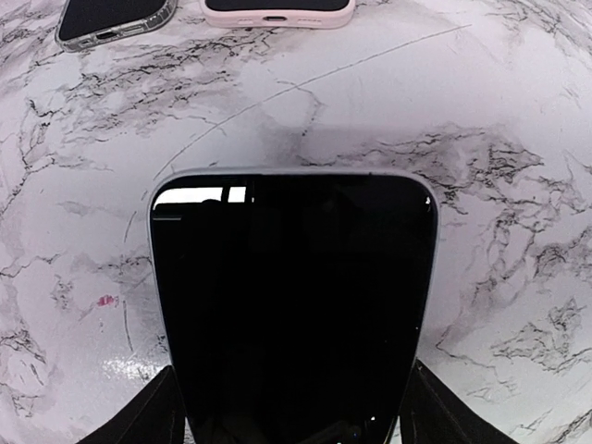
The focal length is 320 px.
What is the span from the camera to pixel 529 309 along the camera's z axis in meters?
0.123

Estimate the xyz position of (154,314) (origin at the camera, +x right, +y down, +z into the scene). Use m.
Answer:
(-0.056, 0.040, 0.123)

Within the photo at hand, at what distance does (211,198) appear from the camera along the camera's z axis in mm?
77

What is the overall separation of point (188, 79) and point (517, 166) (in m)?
0.166

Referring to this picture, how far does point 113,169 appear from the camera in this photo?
129 millimetres

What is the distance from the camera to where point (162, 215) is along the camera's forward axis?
0.076 m

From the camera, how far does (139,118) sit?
0.131 metres

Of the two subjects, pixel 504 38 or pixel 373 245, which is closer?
pixel 373 245

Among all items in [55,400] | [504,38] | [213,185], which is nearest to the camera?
[213,185]

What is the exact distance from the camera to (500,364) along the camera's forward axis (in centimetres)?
12.0

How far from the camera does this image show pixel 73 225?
0.415 ft

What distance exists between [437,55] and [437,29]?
0.020 metres

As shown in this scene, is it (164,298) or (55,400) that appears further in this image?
(55,400)

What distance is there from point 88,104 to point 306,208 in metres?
0.131

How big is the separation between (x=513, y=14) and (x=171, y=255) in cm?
23.5

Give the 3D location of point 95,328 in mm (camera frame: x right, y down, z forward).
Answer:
(-88, 50, 122)

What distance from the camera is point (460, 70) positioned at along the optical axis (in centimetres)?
13.5

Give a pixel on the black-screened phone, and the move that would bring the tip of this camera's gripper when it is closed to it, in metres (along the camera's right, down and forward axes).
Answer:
[294, 295], offset (0.000, -0.032, -0.013)
